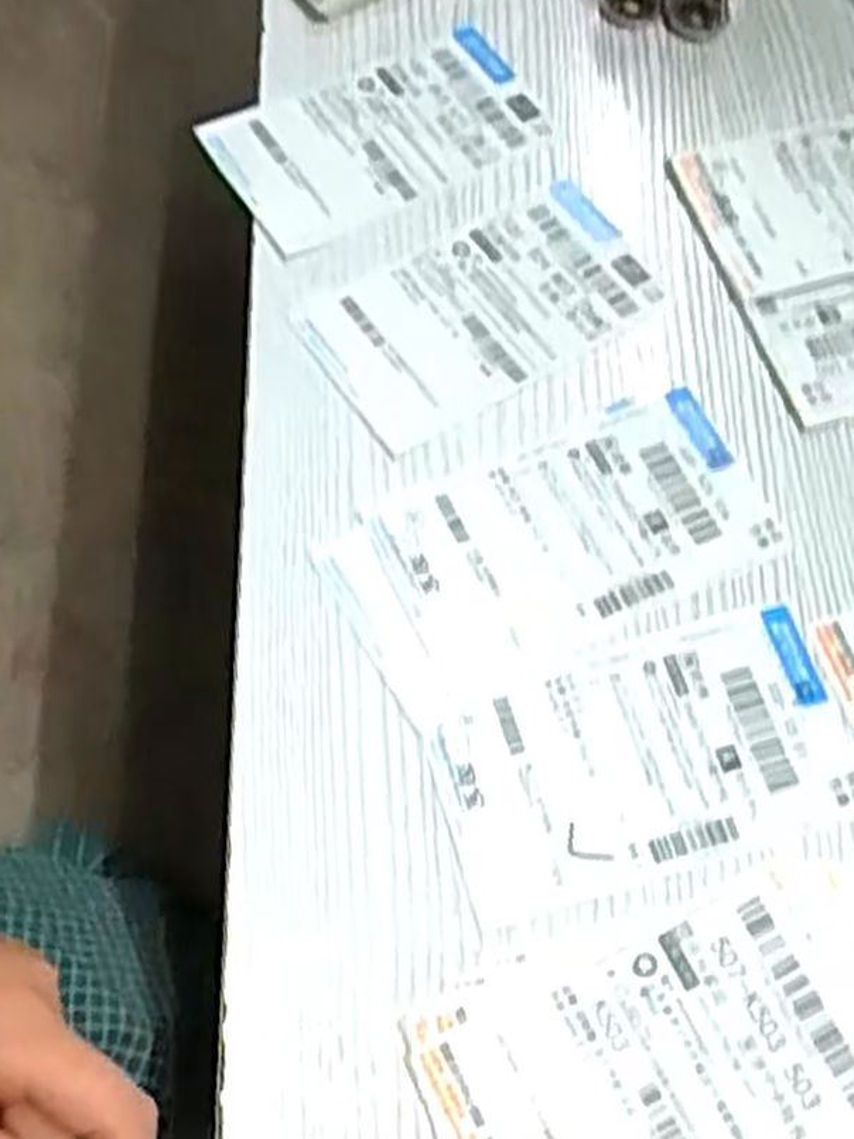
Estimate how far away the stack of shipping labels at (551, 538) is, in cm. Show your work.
Endpoints: (359, 640), (731, 454)
True span ≈ 14.1 cm
Span in the image = √((731 − 359)² + (640 − 454)²) = 416 px
Focal length ≈ 1140 px
Distance from the camera = focal length × true span / span in the image = 1140 × 14.1 / 416 = 38.6 cm
